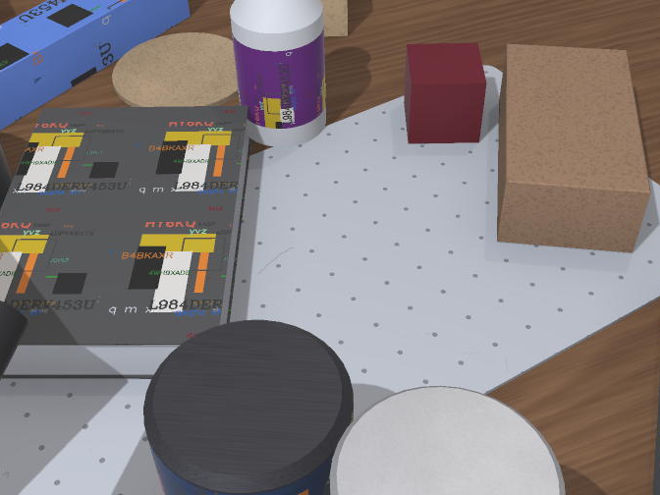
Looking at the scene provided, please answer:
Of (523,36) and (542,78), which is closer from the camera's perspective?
(542,78)

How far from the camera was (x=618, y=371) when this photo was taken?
1.487 feet

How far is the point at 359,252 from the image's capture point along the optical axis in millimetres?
515

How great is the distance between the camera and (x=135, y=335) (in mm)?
436

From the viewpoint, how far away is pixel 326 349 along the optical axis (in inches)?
12.77

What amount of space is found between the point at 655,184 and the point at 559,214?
0.309ft

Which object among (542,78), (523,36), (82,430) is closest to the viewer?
(82,430)

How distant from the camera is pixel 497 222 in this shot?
52.7 cm

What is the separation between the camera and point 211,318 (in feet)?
1.45

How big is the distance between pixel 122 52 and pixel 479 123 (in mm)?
279

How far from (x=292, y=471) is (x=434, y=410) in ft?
0.18

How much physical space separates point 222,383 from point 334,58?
40.2 centimetres

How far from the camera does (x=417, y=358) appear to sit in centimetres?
45.8

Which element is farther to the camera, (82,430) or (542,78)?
(542,78)

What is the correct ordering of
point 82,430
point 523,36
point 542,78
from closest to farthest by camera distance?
point 82,430 < point 542,78 < point 523,36

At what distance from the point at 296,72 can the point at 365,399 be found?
0.709 feet

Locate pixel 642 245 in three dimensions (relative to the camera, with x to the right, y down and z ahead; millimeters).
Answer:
(180, -1, 515)

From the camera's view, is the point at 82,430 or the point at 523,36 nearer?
the point at 82,430

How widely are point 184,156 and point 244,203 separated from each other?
0.05 m

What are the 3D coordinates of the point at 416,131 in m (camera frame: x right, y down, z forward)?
(0.056, -0.076, 0.579)

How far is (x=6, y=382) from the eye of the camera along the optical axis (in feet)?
1.48

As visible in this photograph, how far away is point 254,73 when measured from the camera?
0.55 m

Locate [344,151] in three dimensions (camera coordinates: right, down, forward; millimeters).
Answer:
(9, -63, 582)
